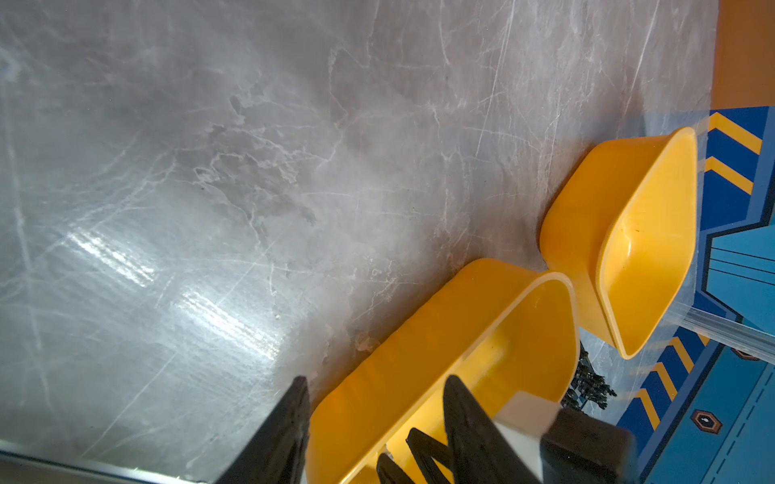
> What's the left-right separation from the fingertips to the rounded yellow plastic tray at [601, 247]?
right by 19 centimetres
> Along the approach direction, how far must the gripper still advance to reach the rounded yellow plastic tray at [601, 247]?
13 centimetres
